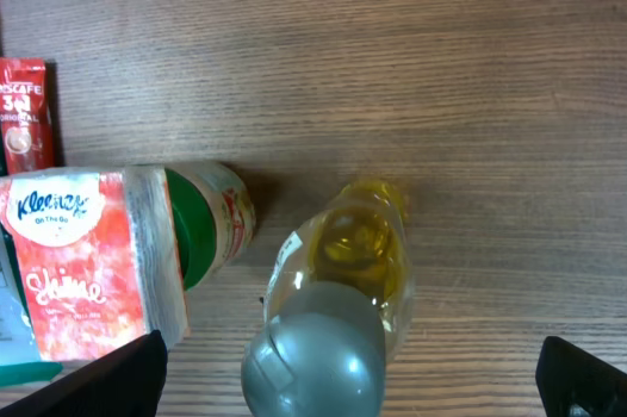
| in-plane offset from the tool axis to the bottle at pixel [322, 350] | 0.005 metres left / 0.015 metres up |
